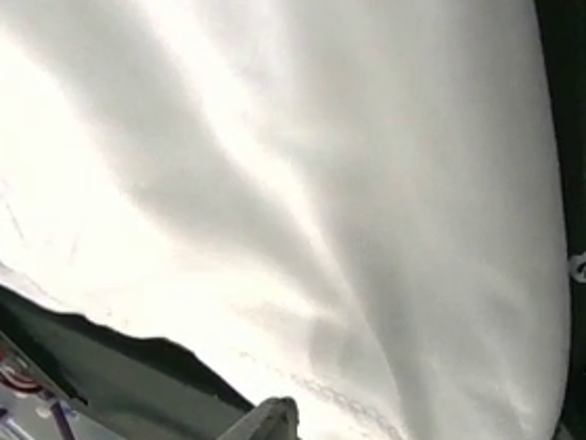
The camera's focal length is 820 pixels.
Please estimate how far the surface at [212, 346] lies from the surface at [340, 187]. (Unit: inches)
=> 2.6 in
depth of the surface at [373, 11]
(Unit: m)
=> 0.090 m
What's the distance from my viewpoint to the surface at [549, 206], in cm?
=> 9.9 cm
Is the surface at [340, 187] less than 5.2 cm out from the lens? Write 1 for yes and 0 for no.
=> 0
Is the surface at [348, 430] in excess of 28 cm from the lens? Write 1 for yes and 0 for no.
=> 0
